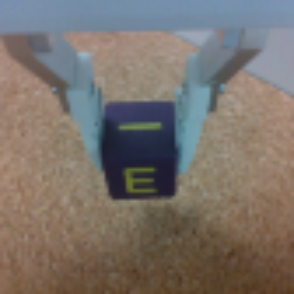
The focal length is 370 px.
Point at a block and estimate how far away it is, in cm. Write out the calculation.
Location: (141, 155)
Endpoints: (103, 150), (173, 150)
Size in the image = 173 - 103 = 70 px
True size ~ 3.3 cm
Distance from the camera = focal length * true size / size in the image = 370 * 3.3 / 70 = 17.4 cm
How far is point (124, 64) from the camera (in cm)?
32.9
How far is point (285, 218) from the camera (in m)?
0.25
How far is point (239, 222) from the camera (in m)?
0.25
